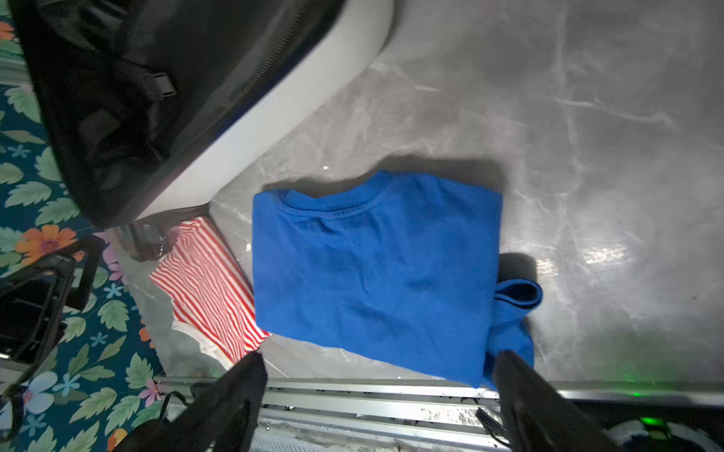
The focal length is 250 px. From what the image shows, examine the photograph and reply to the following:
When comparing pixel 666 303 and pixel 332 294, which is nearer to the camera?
pixel 666 303

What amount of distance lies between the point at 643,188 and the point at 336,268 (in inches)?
9.48

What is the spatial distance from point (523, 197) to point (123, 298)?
0.891m

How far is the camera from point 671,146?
5.87 inches

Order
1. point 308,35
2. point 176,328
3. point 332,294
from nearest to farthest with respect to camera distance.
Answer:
point 308,35
point 332,294
point 176,328

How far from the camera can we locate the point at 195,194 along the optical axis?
0.895 feet

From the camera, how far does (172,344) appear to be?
554 mm

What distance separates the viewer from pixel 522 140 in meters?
0.182

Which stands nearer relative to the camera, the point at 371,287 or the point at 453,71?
the point at 453,71

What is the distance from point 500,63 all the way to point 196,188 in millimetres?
291

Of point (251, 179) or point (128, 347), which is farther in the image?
point (128, 347)

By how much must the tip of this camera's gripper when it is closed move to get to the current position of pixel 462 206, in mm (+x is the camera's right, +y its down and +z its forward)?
(63, -59, 92)

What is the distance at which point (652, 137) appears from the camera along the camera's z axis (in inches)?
5.98

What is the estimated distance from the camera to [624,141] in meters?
0.158

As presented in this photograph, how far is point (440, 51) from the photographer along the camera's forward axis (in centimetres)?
19.3

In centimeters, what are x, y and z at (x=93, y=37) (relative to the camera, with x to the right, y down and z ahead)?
(-35.6, -21.1, 31.7)

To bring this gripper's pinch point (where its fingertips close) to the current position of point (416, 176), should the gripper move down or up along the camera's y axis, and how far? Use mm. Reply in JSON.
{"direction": "up", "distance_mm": 82}

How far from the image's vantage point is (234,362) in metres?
0.407

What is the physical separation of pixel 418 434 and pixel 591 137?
1.035ft

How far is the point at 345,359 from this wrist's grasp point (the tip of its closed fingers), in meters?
0.250

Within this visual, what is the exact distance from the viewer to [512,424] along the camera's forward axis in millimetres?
81

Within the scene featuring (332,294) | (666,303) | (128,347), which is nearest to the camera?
(666,303)

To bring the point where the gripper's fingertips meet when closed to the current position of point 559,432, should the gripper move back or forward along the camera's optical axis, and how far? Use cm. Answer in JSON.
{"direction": "back", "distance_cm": 3.8}

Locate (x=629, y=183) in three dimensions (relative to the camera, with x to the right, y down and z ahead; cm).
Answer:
(16.0, -2.1, 16.1)

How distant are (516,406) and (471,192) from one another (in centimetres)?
13.2

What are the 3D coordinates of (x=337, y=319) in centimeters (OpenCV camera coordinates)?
(-4.1, 9.9, 26.5)

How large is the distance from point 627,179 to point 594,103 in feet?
0.165
